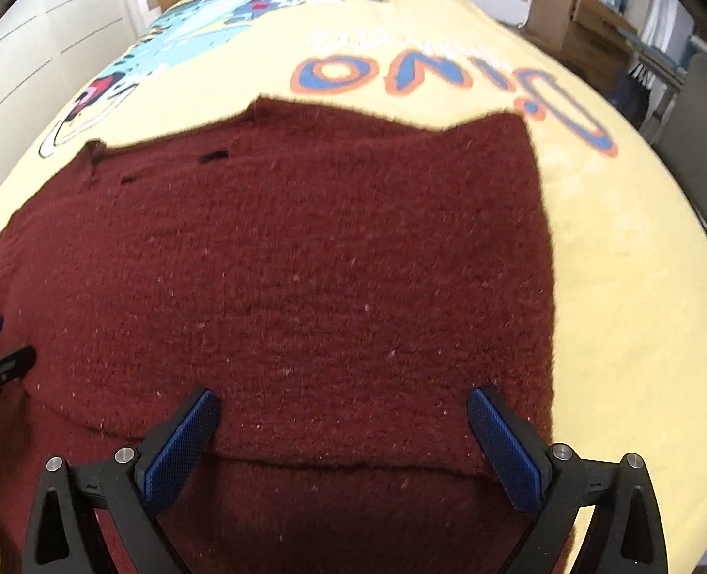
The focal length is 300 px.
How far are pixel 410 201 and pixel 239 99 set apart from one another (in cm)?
19.4

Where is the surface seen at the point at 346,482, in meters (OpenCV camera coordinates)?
(-0.002, 0.067, 0.088)

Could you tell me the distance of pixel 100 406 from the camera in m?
0.092

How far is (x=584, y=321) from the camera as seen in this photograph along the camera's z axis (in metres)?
0.117

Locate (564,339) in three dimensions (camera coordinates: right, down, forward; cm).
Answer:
(9.9, 2.3, 11.4)

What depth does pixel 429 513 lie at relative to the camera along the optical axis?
0.267 ft

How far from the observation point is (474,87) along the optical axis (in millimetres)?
214

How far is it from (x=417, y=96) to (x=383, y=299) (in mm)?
186

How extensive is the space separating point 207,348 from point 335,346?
0.050 meters

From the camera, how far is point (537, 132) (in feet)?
0.601

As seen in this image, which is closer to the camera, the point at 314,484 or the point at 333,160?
the point at 314,484

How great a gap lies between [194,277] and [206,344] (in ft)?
0.102

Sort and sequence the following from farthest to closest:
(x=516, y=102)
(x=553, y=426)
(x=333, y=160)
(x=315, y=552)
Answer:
(x=516, y=102) → (x=333, y=160) → (x=553, y=426) → (x=315, y=552)

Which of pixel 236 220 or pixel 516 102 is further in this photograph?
pixel 516 102

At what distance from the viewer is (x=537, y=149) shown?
172 millimetres

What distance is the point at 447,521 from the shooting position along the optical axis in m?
0.079

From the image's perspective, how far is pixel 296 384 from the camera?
3.92 inches

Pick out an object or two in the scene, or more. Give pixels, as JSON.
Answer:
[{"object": "yellow cover", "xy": [617, 286]}]
